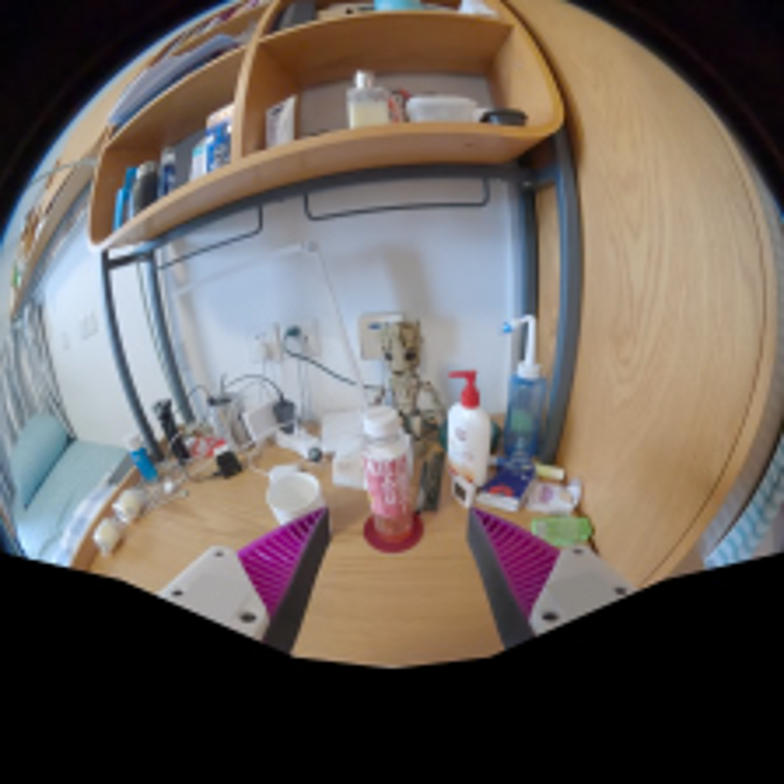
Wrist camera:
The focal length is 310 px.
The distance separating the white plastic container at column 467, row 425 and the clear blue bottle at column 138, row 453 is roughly 63.8 centimetres.
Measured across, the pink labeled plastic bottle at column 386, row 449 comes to 4.7 centimetres.
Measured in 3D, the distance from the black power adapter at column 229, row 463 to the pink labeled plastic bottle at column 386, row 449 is 38.3 centimetres.
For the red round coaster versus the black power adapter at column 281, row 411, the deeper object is the black power adapter.
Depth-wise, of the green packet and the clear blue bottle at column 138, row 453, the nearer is the green packet.
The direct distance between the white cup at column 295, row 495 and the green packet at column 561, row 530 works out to 38.6 centimetres.
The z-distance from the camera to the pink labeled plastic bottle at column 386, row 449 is 32.5 centimetres.
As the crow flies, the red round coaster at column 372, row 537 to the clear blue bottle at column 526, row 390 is 32.1 centimetres.
